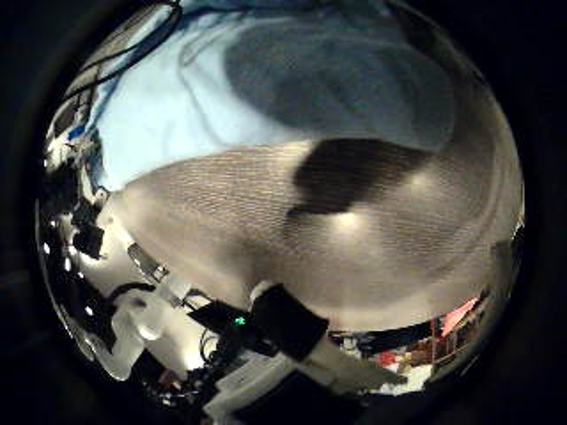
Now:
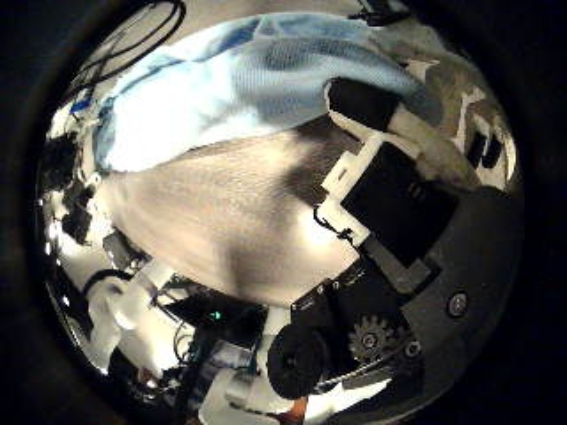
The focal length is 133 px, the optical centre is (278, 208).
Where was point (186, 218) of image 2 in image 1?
[185, 246]
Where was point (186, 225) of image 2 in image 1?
[188, 253]
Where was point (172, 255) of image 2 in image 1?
[185, 275]
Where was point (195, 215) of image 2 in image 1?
[192, 244]
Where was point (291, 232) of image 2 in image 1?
[314, 274]
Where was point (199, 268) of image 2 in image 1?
[212, 289]
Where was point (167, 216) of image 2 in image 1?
[168, 241]
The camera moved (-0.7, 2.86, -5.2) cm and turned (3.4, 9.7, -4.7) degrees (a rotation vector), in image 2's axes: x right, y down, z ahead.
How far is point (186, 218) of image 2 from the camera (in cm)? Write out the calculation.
Match in image 1: (185, 246)
Lens distortion: too large to triangulate
Depth ≈ 16.5 cm
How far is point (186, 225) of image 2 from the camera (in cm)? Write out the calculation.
Match in image 1: (188, 253)
Lens distortion: too large to triangulate
Depth ≈ 17.1 cm
